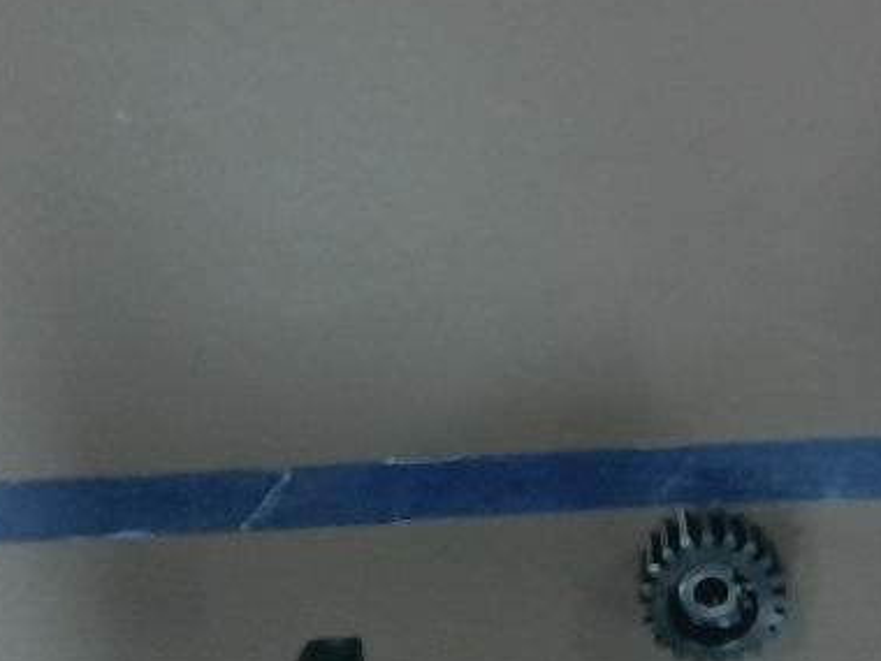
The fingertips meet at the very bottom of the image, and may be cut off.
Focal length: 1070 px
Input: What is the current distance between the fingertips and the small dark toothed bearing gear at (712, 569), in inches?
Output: 0.5
